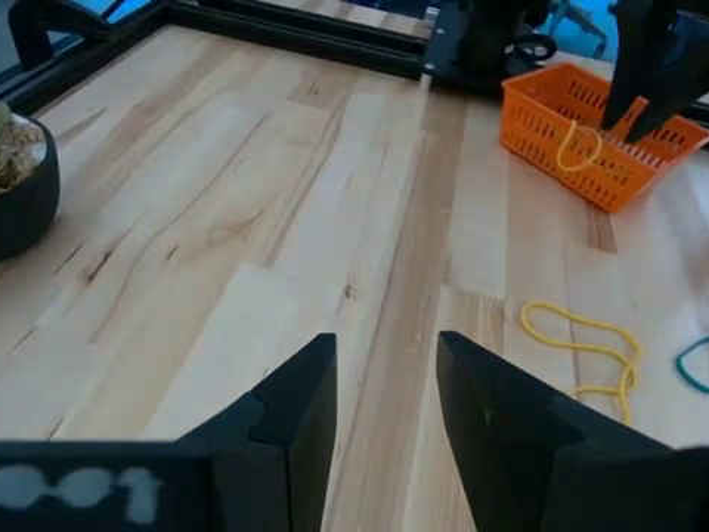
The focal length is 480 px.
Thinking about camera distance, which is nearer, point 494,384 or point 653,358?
point 494,384

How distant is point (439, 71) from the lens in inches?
19.86

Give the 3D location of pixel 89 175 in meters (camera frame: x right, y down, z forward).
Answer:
(-0.199, -0.068, 0.356)

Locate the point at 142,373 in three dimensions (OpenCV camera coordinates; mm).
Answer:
(-113, 57, 252)

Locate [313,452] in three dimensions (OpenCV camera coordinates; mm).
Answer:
(-6, 28, 71)

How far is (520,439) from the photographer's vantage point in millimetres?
68

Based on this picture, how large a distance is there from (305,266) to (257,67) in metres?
0.292

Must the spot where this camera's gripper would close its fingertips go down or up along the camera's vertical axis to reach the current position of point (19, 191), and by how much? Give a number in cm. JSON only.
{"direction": "up", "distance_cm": 6.2}

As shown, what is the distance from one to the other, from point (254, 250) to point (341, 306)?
7.3 cm

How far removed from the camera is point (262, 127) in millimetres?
430

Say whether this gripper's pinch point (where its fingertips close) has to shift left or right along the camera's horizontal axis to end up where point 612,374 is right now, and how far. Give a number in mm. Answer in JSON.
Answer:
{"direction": "right", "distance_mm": 149}

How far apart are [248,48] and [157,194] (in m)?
0.272

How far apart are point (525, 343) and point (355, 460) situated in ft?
0.437

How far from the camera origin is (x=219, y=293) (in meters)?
0.295

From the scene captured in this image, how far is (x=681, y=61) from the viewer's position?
0.297 metres

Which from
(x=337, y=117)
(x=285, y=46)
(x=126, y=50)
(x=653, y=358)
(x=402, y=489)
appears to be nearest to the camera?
(x=402, y=489)

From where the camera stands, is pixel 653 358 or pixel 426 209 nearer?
pixel 653 358

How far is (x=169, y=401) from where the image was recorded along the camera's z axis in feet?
0.798

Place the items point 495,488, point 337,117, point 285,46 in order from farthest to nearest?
1. point 285,46
2. point 337,117
3. point 495,488

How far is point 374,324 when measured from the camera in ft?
0.969

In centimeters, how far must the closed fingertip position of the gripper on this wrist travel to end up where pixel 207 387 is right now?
17.2

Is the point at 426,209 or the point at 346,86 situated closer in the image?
the point at 426,209

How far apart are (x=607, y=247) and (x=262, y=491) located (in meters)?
0.394

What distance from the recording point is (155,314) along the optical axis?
27.9cm

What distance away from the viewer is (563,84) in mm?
463

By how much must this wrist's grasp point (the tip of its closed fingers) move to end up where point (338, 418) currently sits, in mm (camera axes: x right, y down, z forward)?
(-17, 60, 140)

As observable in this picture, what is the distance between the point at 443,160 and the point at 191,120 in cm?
22.8
